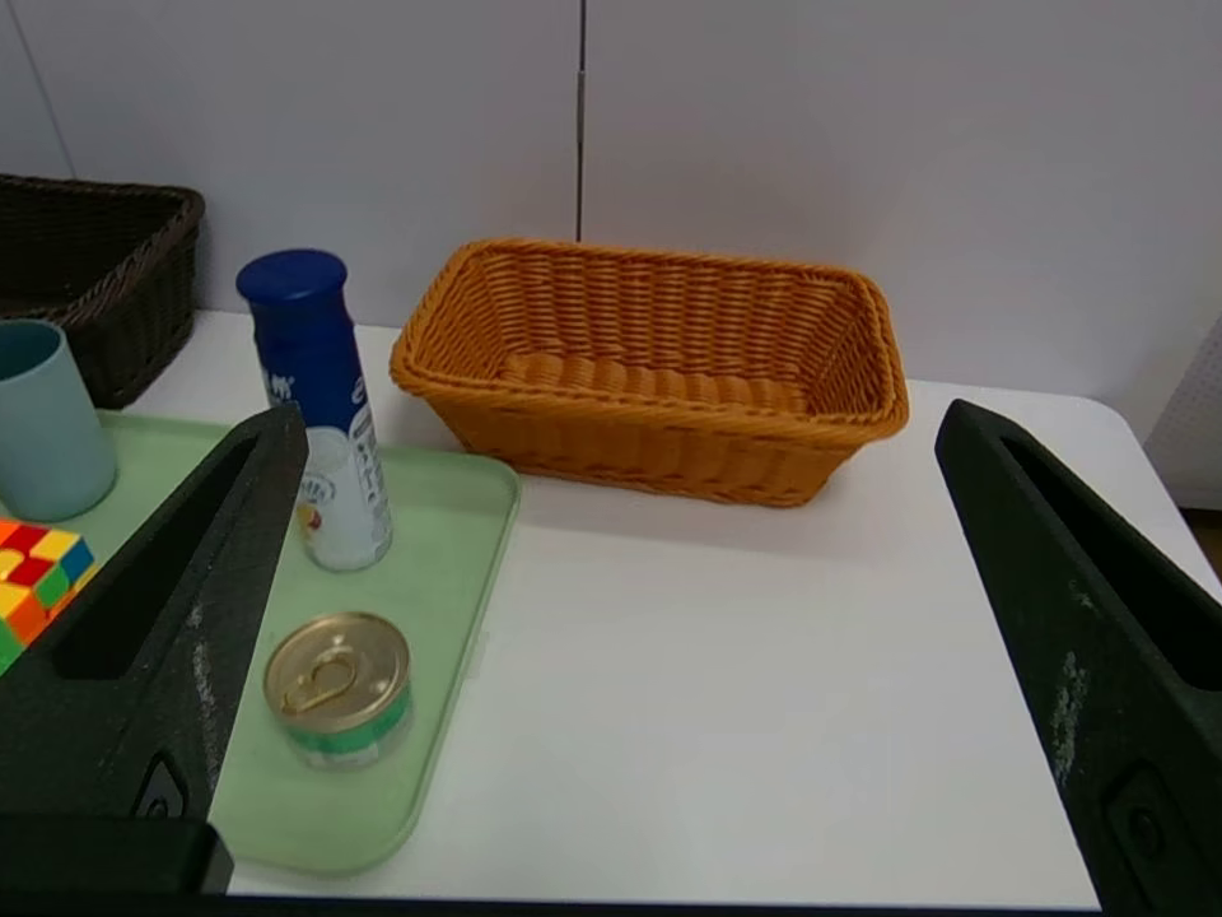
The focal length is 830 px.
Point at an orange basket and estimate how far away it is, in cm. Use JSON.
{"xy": [648, 369], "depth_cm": 60.9}
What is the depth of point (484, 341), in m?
0.591
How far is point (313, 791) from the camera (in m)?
0.364
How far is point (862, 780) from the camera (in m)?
0.373
